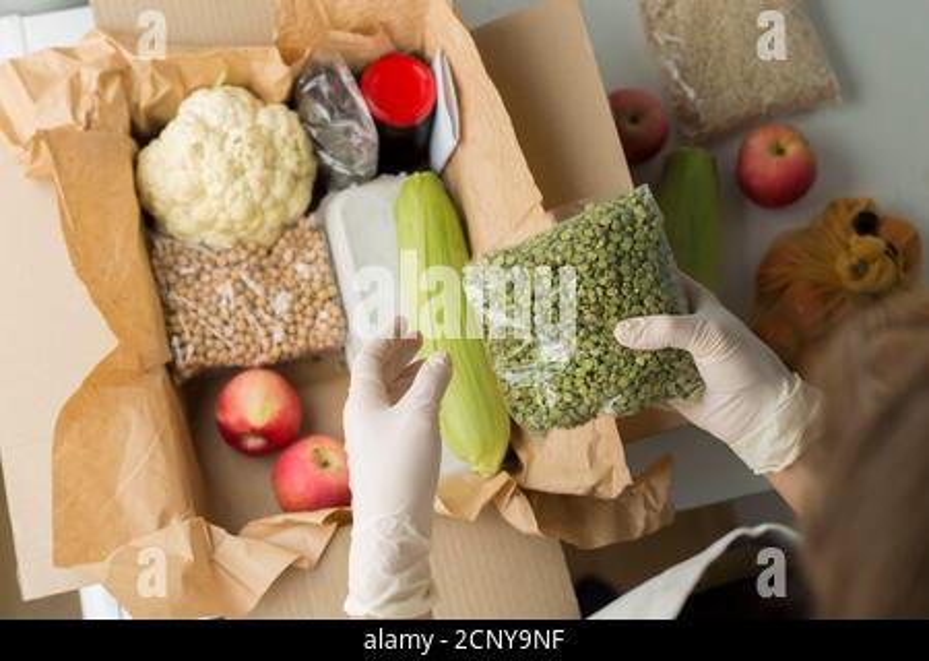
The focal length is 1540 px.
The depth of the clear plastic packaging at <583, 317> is one hundred five centimetres.
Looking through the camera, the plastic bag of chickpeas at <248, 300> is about one hundred twenty-six centimetres away.
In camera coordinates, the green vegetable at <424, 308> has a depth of one hundred twenty-two centimetres.
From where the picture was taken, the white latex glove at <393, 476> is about one hundred seven centimetres away.
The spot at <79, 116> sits one hundred nineteen centimetres from the camera.
